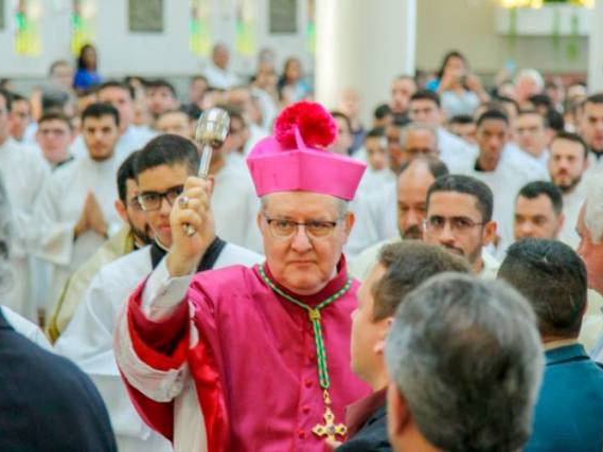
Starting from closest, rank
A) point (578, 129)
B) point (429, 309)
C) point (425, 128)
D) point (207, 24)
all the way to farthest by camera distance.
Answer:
point (429, 309) < point (425, 128) < point (578, 129) < point (207, 24)

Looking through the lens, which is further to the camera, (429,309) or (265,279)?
(265,279)

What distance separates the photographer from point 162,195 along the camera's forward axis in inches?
208

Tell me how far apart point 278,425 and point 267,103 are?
47.3 feet

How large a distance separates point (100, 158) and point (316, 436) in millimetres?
5968

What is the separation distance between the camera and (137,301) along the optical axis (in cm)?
397

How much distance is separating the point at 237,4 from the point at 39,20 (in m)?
4.26

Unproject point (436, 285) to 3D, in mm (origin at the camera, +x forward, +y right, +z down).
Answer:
(2547, 225, 99)

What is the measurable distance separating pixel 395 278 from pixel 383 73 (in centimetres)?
1388

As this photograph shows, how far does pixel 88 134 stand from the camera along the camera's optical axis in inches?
396

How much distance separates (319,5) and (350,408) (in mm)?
14092

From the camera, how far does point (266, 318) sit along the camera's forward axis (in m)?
4.29

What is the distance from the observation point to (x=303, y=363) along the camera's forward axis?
428 cm

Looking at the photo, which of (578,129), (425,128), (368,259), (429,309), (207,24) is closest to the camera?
(429,309)

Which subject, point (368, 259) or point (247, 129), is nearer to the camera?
point (368, 259)

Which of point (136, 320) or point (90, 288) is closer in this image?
point (136, 320)

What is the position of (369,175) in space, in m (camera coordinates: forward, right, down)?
(11.79, 0.53, -0.39)

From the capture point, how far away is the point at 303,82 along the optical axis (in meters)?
23.7

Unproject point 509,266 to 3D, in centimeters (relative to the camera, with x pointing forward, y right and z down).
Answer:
(395, 54, 10)

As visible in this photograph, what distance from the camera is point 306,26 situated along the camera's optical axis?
90.5ft

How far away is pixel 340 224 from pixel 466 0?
25.6 meters

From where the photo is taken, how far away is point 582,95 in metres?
16.6

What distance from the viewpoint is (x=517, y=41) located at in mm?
29446
